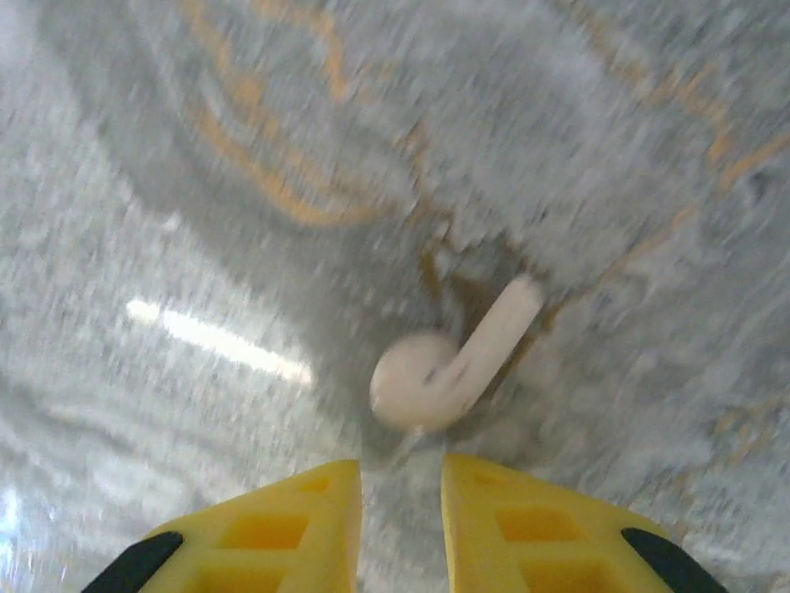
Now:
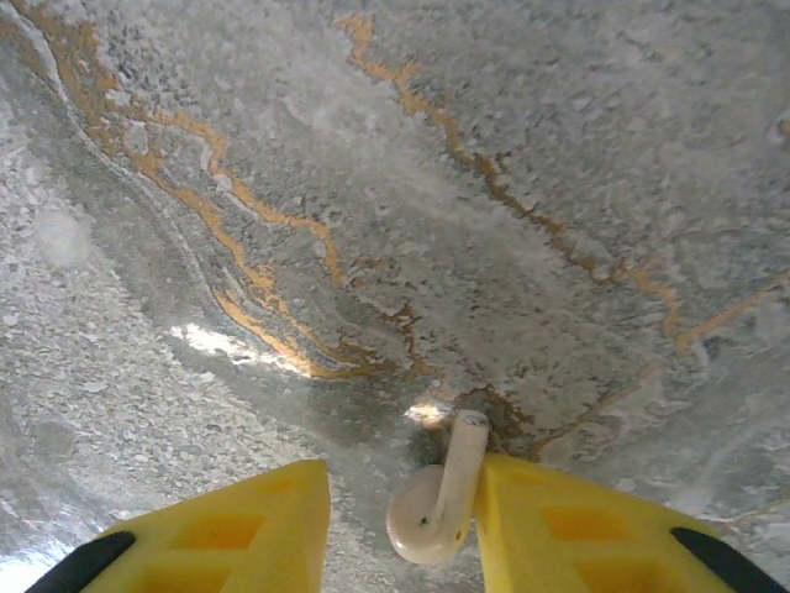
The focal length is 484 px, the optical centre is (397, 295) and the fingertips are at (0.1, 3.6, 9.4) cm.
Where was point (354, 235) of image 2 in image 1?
[362, 33]
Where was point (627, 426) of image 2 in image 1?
[654, 287]
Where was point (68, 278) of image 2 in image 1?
[5, 90]
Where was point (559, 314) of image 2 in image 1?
[591, 141]
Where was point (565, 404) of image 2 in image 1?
[587, 258]
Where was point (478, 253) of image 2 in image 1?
[505, 60]
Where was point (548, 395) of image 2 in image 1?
[569, 247]
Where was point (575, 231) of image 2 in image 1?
[619, 32]
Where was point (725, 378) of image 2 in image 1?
[767, 225]
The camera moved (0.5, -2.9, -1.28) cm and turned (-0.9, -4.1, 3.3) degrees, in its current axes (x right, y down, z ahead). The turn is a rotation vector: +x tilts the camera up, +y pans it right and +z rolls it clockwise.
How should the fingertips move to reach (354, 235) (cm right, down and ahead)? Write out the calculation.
Match in image 1: (362, 33)
Lens distortion: small
Corrected for the turn = (362, 33) rotated by (0.9, 4.1, -3.3) degrees = (381, 26)
Disparity in y = 26 − 235 = -209 px
Pixels from centre = 26 − 295 = -269 px
Depth = (focal length × move down − pixels from centre × move ahead) ÷ disparity = (484 × (-2.9) − (-269) × (-1.28)) ÷ (-209) = (-1403.6 − 344.32) ÷ (-209) = -1747.92 ÷ (-209) = 8.4 cm
Right of the camera = (x − centre x) × depth ÷ focal length = (354 − 397) × 8.4 ÷ 484 = -0.7 cm
Down from the camera = (y − centre y) × depth ÷ focal length = (235 − 295) × 8.4 ÷ 484 = -1.0 cm
From the fingertips = (right, down, depth) − fingertips = (-0.7, -1.0, 8.4) − (0.1, 3.6, 9.4) = (-0.8, -4.6, -1.0) cm
Between the fingers? no
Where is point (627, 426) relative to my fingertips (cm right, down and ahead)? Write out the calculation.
Match in image 1: (654, 287)
Lens distortion: small
Corrected for the turn = (654, 287) rotated by (0.9, 4.1, -3.3) degrees = (699, 262)
Disparity in y = 262 − 426 = -164 px
Pixels from centre = 262 − 295 = -33 px
Depth = (focal length × move down − pixels from centre × move ahead) ÷ disparity = (484 × (-2.9) − (-33) × (-1.28)) ÷ (-164) = (-1403.6 − 42.24) ÷ (-164) = -1445.84 ÷ (-164) = 8.8 cm
Right of the camera = (x − centre x) × depth ÷ focal length = (627 − 397) × 8.8 ÷ 484 = 4.2 cm
Down from the camera = (y − centre y) × depth ÷ focal length = (426 − 295) × 8.8 ÷ 484 = 2.4 cm
From the fingertips = (right, down, depth) − fingertips = (4.2, 2.4, 8.8) − (0.1, 3.6, 9.4) = (4.1, -1.2, -0.6) cm
Between the fingers? maybe
